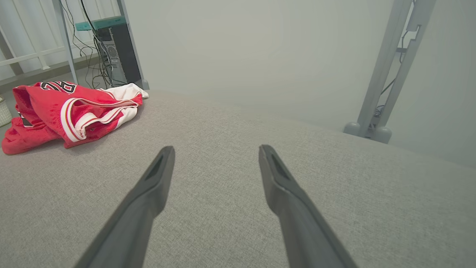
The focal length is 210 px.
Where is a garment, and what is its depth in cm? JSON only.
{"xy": [71, 112], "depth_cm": 32.4}
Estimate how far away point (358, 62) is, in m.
0.513
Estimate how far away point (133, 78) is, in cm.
173.2
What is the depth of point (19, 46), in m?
1.938
